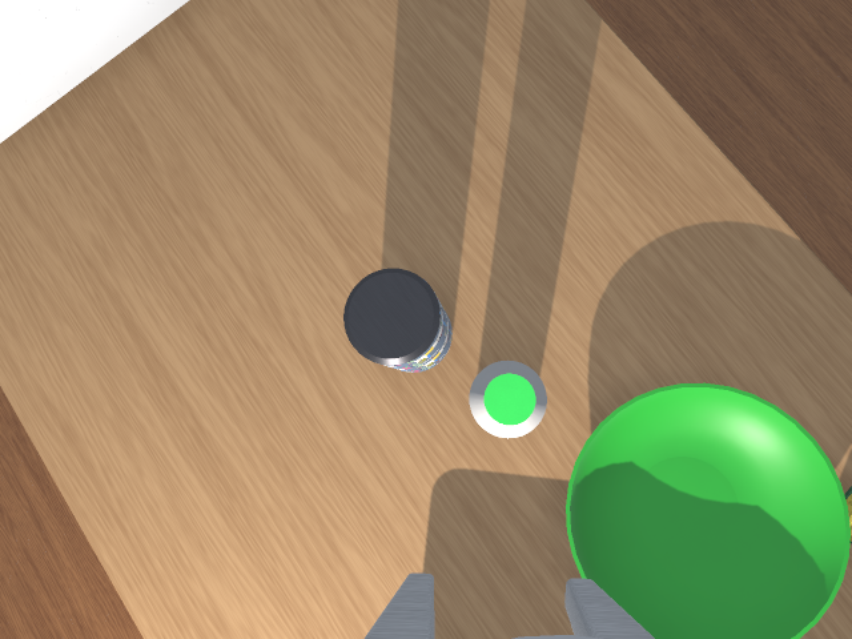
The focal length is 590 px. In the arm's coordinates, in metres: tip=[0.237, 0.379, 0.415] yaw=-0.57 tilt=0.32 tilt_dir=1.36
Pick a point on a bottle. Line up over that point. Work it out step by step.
Bottle: pixel (507, 400)
Spot straight below the gripper: (495, 452)
Error right in the picture ≈ 0.006 m
Error up in the picture ≈ 0.044 m
Picture right, in the arm's axes = (cos(yaw), sin(yaw)) = (cos(-0.57), sin(-0.57)) = (0.842, -0.540)
Picture up, in the arm's axes = (-sin(yaw), cos(yaw)) = (0.540, 0.842)
Move = error right × picture right + error up × picture up = 0.006 × (0.842, -0.540) + 0.044 × (0.540, 0.842) = (0.029, 0.034) m
Target = tip + move = (0.237, 0.379) + (0.029, 0.034) = (0.266, 0.413) m
Length of the move = √(0.029² + 0.034²) = 0.045 m
Lined up before moving (within 0.02 m)? 0.045 ≥ 0.02, so no
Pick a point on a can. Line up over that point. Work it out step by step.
Can: pixel (397, 321)
Spot straight below the gripper: (495, 452)
Error right in the picture ≈ -0.066 m
Error up in the picture ≈ 0.093 m
Picture right, in the arm's axes = (cos(yaw), sin(yaw)) = (cos(-0.57), sin(-0.57)) = (0.842, -0.540)
Picture up, in the arm's axes = (-sin(yaw), cos(yaw)) = (0.540, 0.842)
Move = error right × picture right + error up × picture up = -0.066 × (0.842, -0.540) + 0.093 × (0.540, 0.842) = (-0.005, 0.114) m
Target = tip + move = (0.237, 0.379) + (-0.005, 0.114) = (0.232, 0.493) m
Length of the move = √((-0.005)² + 0.114²) = 0.114 m
Lined up before moving (within 0.02 m)? 0.114 ≥ 0.02, so no
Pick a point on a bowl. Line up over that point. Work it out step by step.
Bowl: pixel (708, 515)
Spot straight below the gripper: (495, 452)
Error right in the picture ≈ 0.167 m
Error up in the picture ≈ -0.042 m
Picture right, in the arm's axes = (cos(yaw), sin(yaw)) = (cos(-0.57), sin(-0.57)) = (0.842, -0.540)
Picture up, in the arm's axes = (-sin(yaw), cos(yaw)) = (0.540, 0.842)
Move = error right × picture right + error up × picture up = 0.167 × (0.842, -0.540) + (-0.042) × (0.540, 0.842) = (0.118, -0.126) m
Target = tip + move = (0.237, 0.379) + (0.118, -0.126) = (0.355, 0.253) m
Length of the move = √(0.118² + (-0.126)²) = 0.173 m
Lined up before moving (within 0.02 m)? 0.173 ≥ 0.02, so no
